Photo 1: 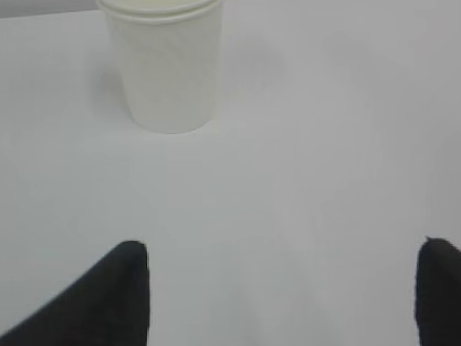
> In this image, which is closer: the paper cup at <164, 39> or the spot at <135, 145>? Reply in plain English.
Should be the paper cup at <164, 39>.
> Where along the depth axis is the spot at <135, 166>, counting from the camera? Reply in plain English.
About 31.9 centimeters.
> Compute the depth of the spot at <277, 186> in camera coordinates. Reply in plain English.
The depth is 30.7 centimeters.
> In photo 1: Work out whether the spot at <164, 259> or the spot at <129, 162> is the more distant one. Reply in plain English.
Farther: the spot at <129, 162>
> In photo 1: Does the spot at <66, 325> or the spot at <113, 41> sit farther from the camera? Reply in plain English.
The more distant is the spot at <113, 41>.
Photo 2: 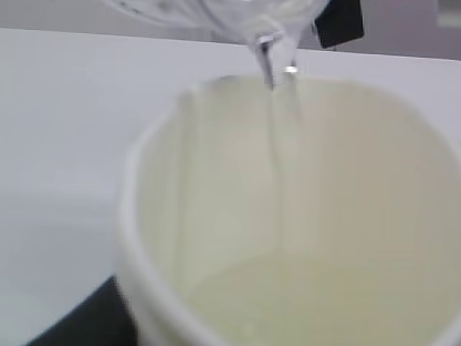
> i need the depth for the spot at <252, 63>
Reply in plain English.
Roughly 52.0 centimeters from the viewpoint.
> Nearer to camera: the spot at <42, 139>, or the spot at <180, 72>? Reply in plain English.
Looks like the spot at <42, 139>.
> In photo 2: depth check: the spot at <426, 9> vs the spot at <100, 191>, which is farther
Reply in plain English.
The more distant is the spot at <426, 9>.
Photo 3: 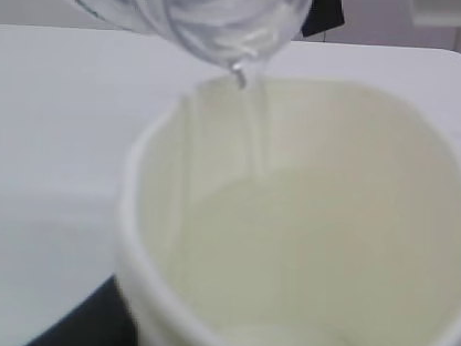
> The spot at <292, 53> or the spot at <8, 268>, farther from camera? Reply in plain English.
The spot at <292, 53> is farther.
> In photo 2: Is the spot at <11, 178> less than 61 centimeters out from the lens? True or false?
True.
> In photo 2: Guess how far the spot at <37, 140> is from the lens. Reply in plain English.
It's roughly 40.1 centimeters from the lens.
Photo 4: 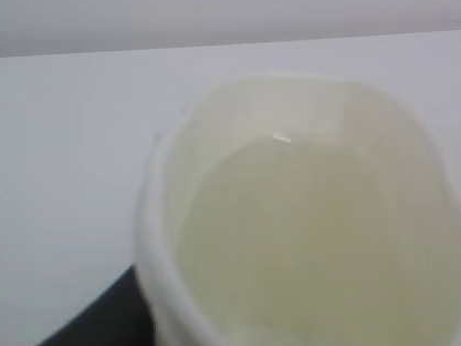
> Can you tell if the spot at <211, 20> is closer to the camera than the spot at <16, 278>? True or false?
False.
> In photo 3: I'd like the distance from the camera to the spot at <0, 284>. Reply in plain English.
28.0 centimeters.
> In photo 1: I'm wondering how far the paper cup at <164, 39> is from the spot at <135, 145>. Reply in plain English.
My estimate is 7.6 centimeters.
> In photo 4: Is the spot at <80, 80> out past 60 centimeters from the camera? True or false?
False.
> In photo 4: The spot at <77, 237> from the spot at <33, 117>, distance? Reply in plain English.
The distance is about 8.5 centimeters.
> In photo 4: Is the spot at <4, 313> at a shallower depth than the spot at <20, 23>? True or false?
True.
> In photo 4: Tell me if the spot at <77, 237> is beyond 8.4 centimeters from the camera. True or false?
True.
